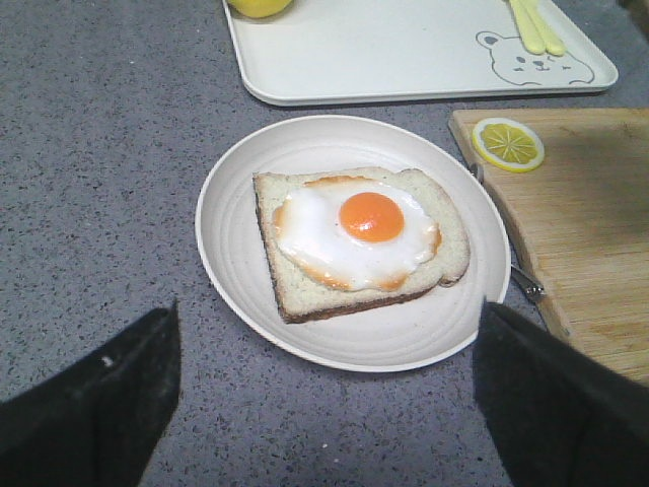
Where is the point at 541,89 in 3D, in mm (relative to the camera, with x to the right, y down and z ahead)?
(205, -125, 476)

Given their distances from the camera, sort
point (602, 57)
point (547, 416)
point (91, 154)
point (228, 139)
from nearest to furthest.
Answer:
point (547, 416)
point (91, 154)
point (228, 139)
point (602, 57)

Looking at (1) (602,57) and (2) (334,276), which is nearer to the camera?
(2) (334,276)

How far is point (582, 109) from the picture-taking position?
45.1 cm

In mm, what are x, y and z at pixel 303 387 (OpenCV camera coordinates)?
(-12, 90, 269)

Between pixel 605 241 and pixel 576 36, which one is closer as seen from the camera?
pixel 605 241

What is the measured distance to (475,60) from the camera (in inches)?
19.92

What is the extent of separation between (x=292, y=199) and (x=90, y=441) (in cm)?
24.7

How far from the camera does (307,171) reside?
1.193 feet

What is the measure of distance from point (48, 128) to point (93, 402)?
1.116 feet

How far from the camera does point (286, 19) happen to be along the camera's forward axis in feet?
1.62

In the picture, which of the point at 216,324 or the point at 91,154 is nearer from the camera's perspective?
the point at 216,324

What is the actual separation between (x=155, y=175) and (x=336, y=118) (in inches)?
5.33

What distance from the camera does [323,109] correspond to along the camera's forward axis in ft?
1.37

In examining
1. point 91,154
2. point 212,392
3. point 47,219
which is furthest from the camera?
point 91,154

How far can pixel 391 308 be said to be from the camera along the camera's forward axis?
0.998ft

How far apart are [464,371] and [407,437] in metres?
0.05

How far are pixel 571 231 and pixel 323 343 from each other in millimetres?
198

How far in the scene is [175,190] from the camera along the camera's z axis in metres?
0.34

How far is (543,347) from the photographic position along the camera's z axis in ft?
0.28

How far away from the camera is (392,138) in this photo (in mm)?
372

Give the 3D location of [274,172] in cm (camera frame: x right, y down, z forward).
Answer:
(-3.7, -3.4, 35.6)

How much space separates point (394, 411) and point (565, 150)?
0.27 meters
